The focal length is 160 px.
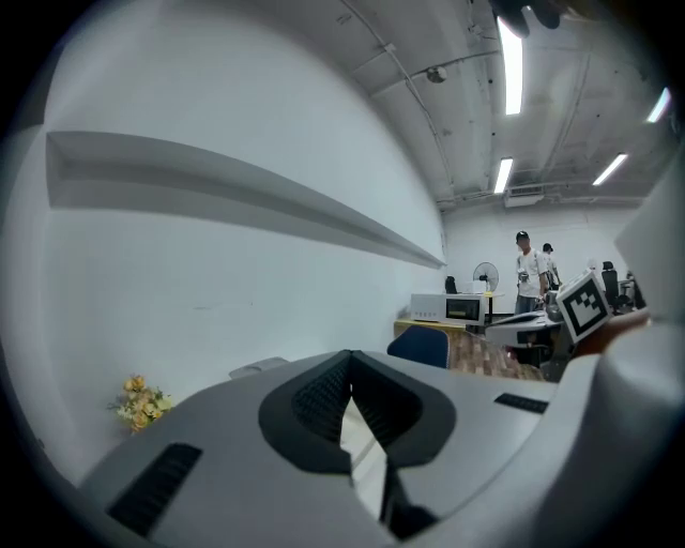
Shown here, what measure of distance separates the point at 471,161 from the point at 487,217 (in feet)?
6.643

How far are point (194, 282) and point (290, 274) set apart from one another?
0.359 meters

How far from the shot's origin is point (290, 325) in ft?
2.126

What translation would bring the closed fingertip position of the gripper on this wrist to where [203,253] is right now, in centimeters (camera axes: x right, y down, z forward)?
(-44.6, -11.9, 30.6)

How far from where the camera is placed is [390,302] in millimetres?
1392

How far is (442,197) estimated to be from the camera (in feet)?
10.789

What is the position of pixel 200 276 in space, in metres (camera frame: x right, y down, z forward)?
(-0.441, 0.009, 0.407)

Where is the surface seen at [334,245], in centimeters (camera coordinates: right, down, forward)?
(-4.6, -15.5, 87.8)

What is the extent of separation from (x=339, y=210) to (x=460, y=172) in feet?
11.307

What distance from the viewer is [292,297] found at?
666mm

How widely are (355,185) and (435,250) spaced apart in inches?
90.27

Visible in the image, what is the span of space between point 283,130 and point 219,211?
0.378m

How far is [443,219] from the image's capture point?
4.028m

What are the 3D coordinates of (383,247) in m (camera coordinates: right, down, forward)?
(0.346, -0.222, 1.339)

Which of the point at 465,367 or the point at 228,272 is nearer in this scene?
the point at 228,272

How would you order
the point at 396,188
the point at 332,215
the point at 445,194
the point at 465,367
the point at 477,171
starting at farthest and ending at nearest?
the point at 445,194 > the point at 477,171 > the point at 465,367 > the point at 396,188 > the point at 332,215

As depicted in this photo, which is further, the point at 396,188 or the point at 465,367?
the point at 465,367

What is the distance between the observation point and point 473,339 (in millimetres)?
2240

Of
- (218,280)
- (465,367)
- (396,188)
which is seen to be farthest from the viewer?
(465,367)

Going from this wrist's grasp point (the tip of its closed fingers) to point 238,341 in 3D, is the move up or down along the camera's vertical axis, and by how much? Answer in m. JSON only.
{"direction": "down", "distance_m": 0.184}

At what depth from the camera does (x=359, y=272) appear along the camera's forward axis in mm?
1045

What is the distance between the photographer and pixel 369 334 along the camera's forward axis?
3.664 feet

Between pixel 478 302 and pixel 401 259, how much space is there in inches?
33.46

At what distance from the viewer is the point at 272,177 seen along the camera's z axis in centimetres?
46.9

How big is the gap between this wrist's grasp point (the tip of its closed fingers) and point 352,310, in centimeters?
88.7

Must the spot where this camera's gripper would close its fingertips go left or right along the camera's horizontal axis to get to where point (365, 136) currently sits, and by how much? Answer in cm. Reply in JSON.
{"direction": "right", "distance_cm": 15.4}

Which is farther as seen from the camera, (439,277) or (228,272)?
(439,277)
